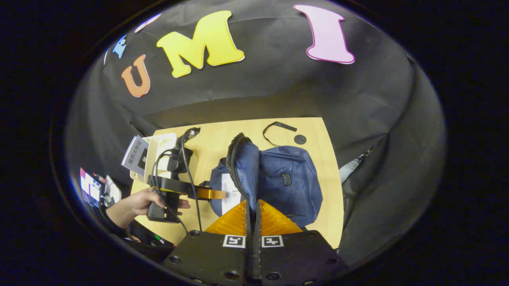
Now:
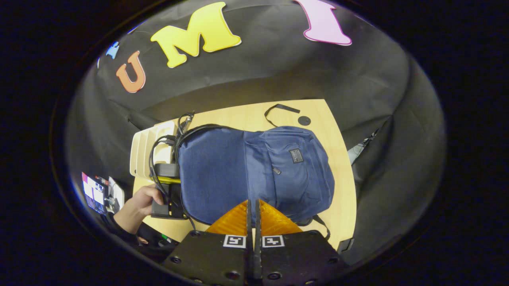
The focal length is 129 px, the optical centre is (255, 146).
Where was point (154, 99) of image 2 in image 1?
[157, 106]
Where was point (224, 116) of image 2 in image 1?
[224, 129]
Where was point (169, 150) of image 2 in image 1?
[167, 159]
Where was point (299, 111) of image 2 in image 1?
[296, 129]
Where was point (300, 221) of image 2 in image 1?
hidden
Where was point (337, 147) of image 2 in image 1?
[329, 166]
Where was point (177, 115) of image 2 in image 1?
[178, 124]
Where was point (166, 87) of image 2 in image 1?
[169, 96]
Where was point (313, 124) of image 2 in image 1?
[309, 143]
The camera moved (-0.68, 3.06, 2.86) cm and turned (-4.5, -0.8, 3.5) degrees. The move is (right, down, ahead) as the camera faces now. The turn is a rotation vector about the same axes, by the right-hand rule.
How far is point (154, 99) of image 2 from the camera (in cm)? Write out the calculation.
In image 1: (157, 106)
Lens distortion: too large to triangulate
Estimated depth ≈ 50.6 cm
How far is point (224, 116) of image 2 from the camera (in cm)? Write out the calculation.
In image 1: (224, 129)
Lens distortion: too large to triangulate
Estimated depth ≈ 59.9 cm
